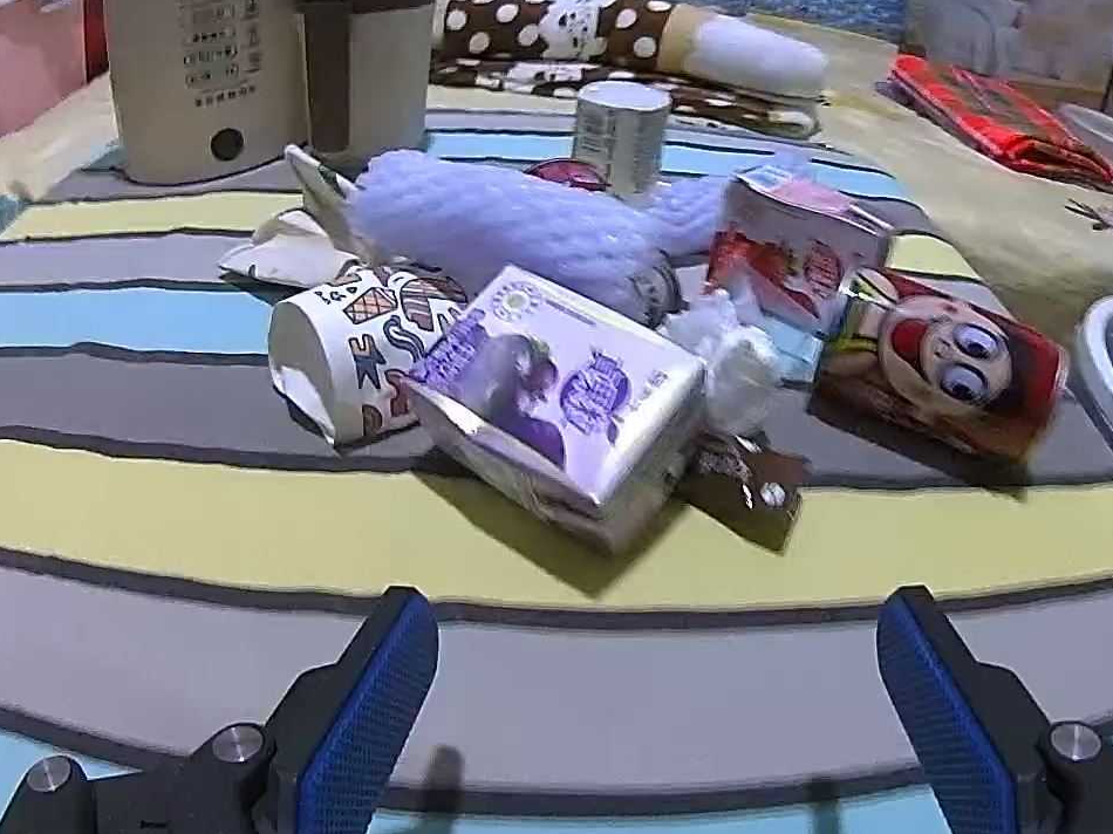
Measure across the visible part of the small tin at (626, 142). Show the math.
True size ≈ 4.6 cm
Edges: (573, 133), (662, 148)
Apparent size = √((662 − 573)² + (148 − 133)²) = 90 px
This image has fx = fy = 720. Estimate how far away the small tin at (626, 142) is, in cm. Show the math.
Distance from the camera = focal length × true size / apparent size = 720 × 4.6 / 90 = 36.8 cm
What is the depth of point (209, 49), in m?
0.309
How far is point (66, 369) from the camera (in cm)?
21.3
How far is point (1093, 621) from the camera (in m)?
0.198
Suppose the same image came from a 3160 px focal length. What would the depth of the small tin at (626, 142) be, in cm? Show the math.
Distance from the camera = focal length × true size / apparent size = 3160 × 4.6 / 90 = 161.5 cm
